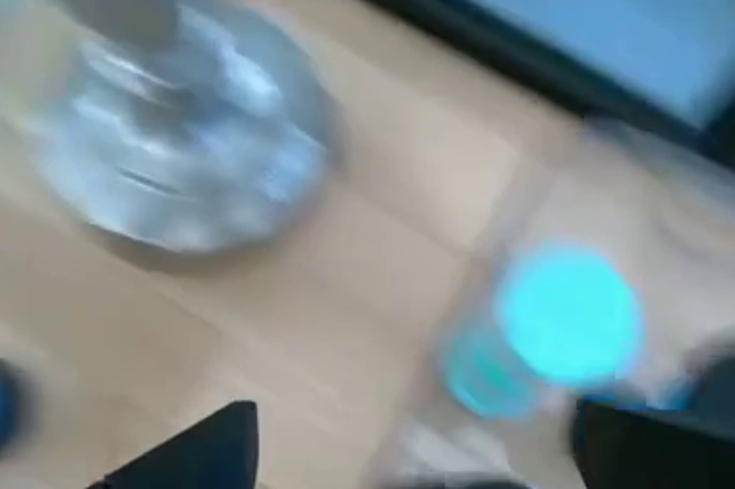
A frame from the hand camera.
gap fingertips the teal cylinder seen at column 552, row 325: 10 centimetres
